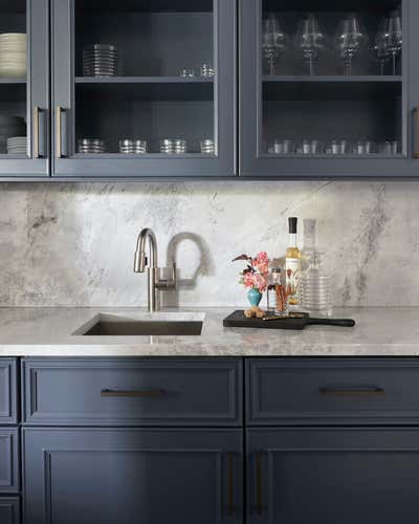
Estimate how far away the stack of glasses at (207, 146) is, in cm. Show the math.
Edges: (210, 139), (210, 155)
Physical span ~ 5.3 cm
Apparent span = 155 - 139 = 16 px
Focal length ~ 540 px
Depth = focal length * physical span / apparent span = 540 * 5.3 / 16 = 178.9 cm
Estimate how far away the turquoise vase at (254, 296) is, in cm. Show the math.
Edges: (254, 288), (254, 307)
Physical span ~ 6.5 cm
Apparent span = 307 - 288 = 19 px
Depth = focal length * physical span / apparent span = 540 * 6.5 / 19 = 184.7 cm
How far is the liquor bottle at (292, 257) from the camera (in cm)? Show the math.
Edges: (293, 216), (293, 308)
Physical span ~ 33.8 cm
Apparent span = 308 - 216 = 92 px
Depth = focal length * physical span / apparent span = 540 * 33.8 / 92 = 198.4 cm
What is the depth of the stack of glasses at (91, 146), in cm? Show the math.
Edges: (78, 146), (105, 146)
Physical span ~ 9.1 cm
Apparent span = 105 - 78 = 27 px
Depth = focal length * physical span / apparent span = 540 * 9.1 / 27 = 182.0 cm
